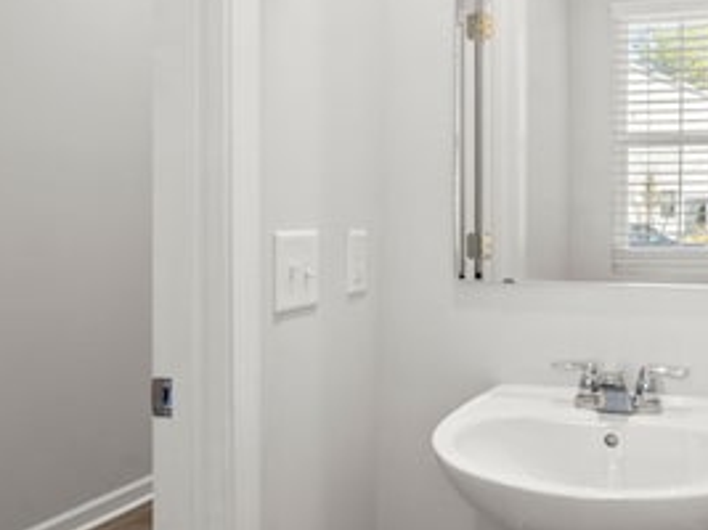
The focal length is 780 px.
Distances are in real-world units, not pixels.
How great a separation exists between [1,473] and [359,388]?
1.76 meters

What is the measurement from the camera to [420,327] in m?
1.60

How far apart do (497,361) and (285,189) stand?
0.56 metres

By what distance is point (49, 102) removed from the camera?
2.92 metres

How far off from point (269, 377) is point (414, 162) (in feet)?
1.82

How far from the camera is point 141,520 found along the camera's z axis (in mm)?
3221

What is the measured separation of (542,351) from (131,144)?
87.2 inches

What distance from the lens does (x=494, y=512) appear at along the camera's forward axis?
3.79 ft

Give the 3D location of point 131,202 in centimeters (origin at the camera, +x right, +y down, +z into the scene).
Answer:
(-82, -25, 327)

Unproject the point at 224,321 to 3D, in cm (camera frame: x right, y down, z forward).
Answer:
(-17, 8, 116)

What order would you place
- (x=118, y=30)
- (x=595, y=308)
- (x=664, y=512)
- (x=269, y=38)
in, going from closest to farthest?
1. (x=664, y=512)
2. (x=269, y=38)
3. (x=595, y=308)
4. (x=118, y=30)

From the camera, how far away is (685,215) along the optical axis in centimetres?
139

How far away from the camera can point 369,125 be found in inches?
61.2

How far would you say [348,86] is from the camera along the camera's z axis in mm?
1472

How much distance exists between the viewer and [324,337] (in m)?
1.43

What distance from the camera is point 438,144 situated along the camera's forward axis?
1557 millimetres

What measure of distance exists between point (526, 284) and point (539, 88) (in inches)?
15.4

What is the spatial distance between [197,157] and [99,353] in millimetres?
2208

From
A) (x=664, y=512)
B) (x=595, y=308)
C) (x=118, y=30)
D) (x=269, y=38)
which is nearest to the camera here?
(x=664, y=512)

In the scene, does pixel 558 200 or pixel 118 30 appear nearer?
pixel 558 200

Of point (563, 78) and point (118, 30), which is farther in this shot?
point (118, 30)

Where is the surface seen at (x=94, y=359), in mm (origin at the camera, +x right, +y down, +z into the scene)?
(-912, 333, 3177)
